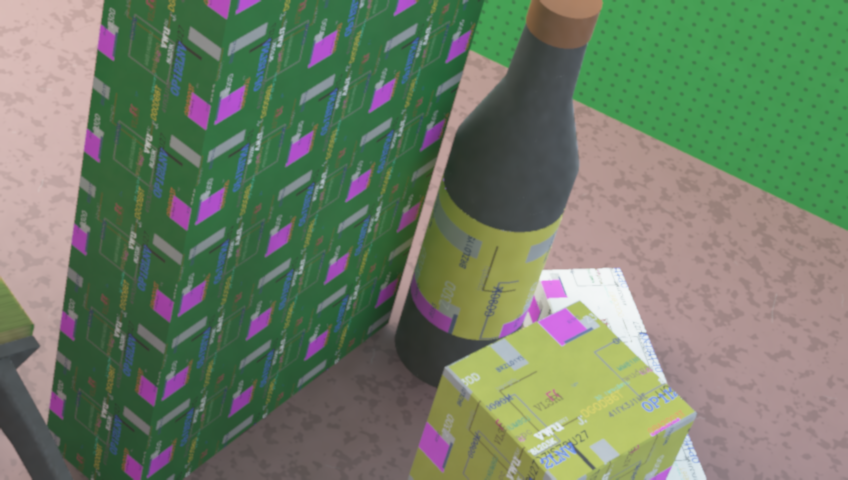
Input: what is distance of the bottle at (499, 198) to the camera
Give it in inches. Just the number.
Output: 37.0
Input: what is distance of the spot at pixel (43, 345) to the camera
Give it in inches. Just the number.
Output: 39.2
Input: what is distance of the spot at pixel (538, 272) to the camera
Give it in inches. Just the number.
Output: 39.0
